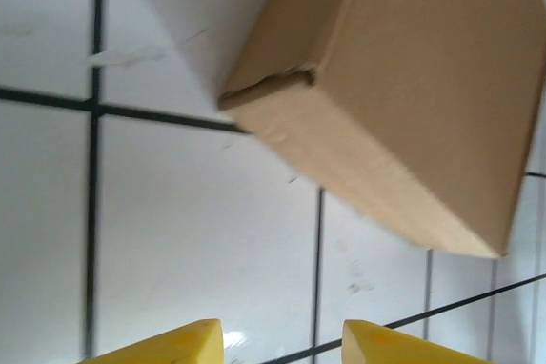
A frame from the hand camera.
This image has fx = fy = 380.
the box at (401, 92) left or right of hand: right
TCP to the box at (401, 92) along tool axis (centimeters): 6.8
